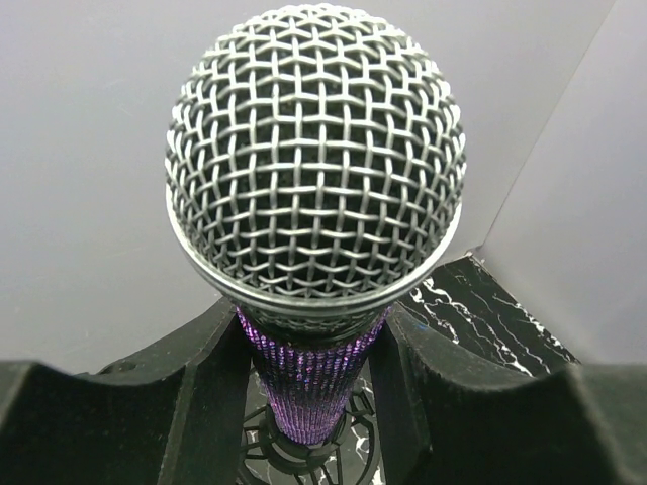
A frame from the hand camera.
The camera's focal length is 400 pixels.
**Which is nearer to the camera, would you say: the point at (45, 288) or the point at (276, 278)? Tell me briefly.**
Closer: the point at (276, 278)

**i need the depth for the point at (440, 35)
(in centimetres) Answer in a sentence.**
It's roughly 41.7 centimeters from the lens.

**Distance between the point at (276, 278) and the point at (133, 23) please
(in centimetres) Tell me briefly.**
Somewhere around 30.9 centimeters.

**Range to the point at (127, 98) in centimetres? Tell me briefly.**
Depth: 31.9 centimeters.

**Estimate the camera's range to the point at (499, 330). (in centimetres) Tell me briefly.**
65.9 centimeters from the camera.

